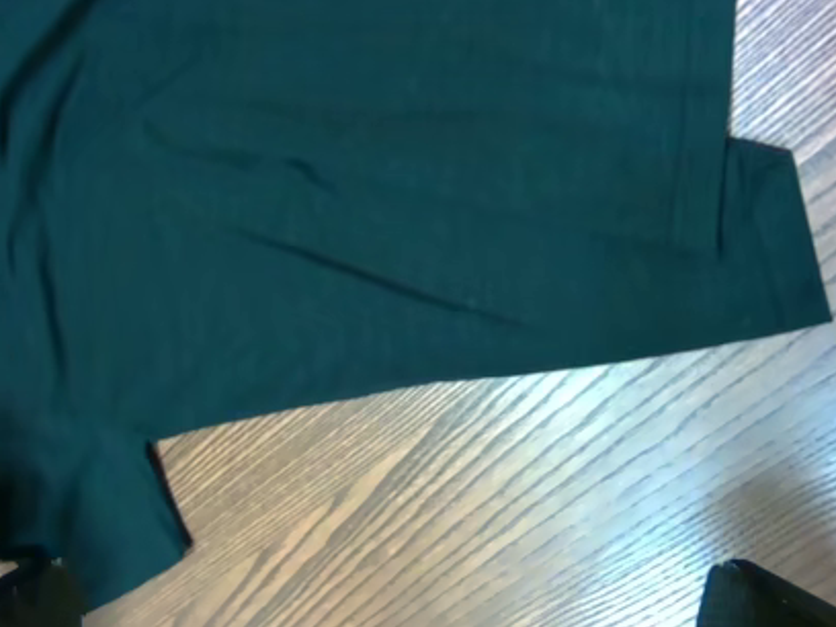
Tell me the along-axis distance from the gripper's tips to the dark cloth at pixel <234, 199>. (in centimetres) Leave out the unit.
30.4
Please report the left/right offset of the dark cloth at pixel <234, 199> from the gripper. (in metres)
0.090 to the left
